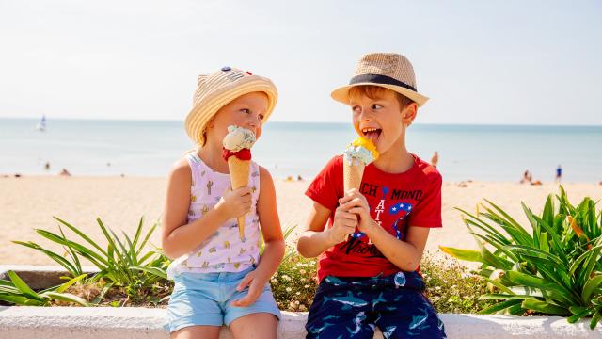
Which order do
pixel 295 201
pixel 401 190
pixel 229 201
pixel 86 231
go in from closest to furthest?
1. pixel 229 201
2. pixel 401 190
3. pixel 86 231
4. pixel 295 201

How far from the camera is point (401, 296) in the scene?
270cm

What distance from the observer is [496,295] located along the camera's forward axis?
3234 mm

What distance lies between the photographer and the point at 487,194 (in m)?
17.7

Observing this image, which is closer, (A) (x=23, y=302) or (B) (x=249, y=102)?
(B) (x=249, y=102)

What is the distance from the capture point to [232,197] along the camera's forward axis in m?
2.41

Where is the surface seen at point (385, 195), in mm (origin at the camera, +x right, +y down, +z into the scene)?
(464, 143, 2859)

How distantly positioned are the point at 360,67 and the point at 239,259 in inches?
49.1

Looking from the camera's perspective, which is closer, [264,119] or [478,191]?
[264,119]

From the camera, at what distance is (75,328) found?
2.71 m

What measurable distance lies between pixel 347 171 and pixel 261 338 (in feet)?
2.92

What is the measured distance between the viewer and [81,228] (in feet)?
39.5

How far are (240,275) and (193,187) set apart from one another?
0.51 meters

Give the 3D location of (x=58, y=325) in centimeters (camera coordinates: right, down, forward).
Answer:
(-127, 82, 271)

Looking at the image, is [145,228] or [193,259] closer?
[193,259]

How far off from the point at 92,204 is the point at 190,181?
46.7 feet

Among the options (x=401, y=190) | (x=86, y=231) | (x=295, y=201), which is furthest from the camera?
(x=295, y=201)

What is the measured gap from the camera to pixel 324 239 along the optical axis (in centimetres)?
255

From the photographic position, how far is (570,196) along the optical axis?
18438 millimetres

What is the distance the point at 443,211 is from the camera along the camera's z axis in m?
14.0

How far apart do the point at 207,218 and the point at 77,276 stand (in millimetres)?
1754

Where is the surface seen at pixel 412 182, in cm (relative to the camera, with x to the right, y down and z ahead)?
(62, 7, 287)

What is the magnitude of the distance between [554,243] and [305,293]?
1.63 meters
